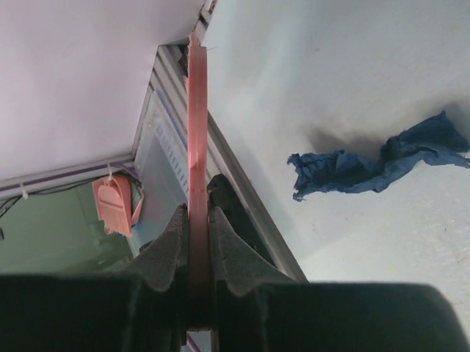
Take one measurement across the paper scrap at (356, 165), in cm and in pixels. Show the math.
True size ≈ 11.5 cm
Edges: (295, 182), (464, 137)
Size in pixels = √((464 − 295)² + (182 − 137)²) = 175 px
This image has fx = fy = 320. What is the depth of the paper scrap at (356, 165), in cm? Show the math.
Distance = focal length × true size / size in pixels = 320 × 11.5 / 175 = 21.0 cm
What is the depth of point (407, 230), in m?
0.214
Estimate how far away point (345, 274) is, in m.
0.268
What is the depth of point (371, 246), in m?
0.241
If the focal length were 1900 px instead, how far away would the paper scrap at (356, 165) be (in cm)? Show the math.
Distance = focal length × true size / size in pixels = 1900 × 11.5 / 175 = 124.9 cm
